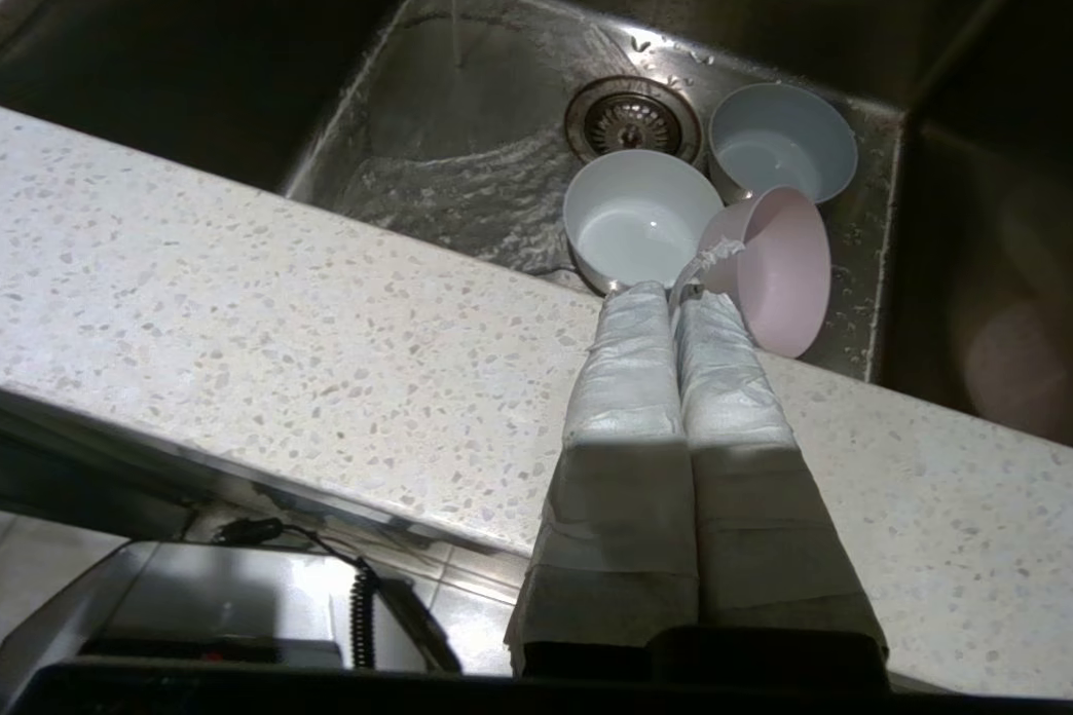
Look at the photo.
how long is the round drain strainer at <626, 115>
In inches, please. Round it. That's around 5 inches.
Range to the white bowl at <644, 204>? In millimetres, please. It's roughly 542 millimetres from the lens.
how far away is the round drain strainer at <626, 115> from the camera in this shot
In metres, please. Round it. I'd say 0.58 metres.
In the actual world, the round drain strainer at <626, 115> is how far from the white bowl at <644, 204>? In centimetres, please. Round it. They're about 10 centimetres apart.
